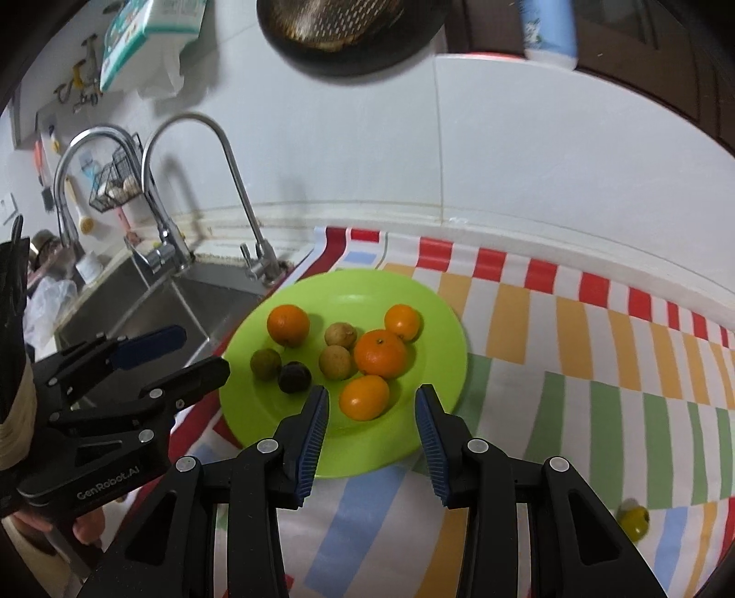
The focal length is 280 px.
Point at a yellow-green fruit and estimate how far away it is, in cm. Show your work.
Pixel: (335, 360)
Edge pixels: (332, 345), (339, 379)
Apparent span = sqrt((339 - 332)**2 + (379 - 345)**2) = 35 px
Real span ~ 2.8 cm
Distance from the camera = focal length * real span / apparent span = 280 * 2.8 / 35 = 22.4 cm
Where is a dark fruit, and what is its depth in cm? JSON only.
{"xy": [294, 378], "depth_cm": 21.6}
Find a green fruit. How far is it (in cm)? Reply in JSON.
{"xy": [266, 360], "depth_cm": 23.0}
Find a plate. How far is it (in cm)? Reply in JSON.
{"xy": [358, 297], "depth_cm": 29.5}
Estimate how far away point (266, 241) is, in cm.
35.3
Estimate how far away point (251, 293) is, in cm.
38.0
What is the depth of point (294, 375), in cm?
21.6
